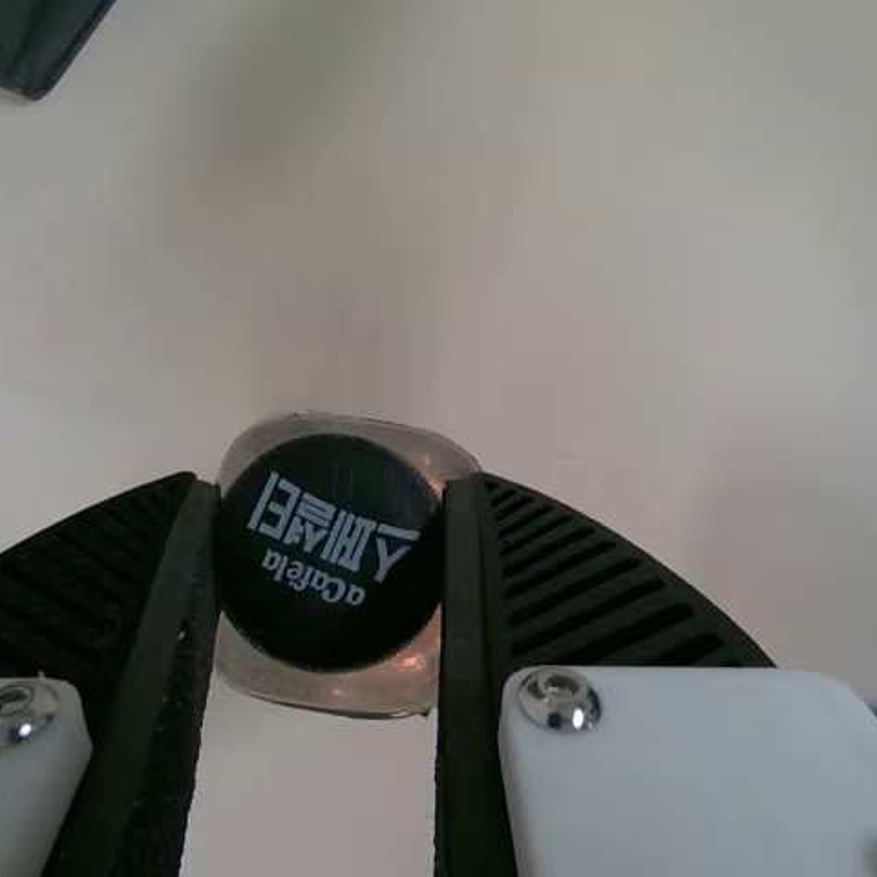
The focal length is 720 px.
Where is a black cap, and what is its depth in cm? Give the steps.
Pixel: (331, 521)
Endpoints: (328, 435), (328, 669)
Apparent span = 669 - 435 = 234 px
Actual span ≈ 3.8 cm
Depth = focal length · actual span / apparent span = 720 · 3.8 / 234 = 11.7 cm
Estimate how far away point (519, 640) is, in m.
0.084
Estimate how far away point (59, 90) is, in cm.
35.5
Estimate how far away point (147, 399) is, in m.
0.306
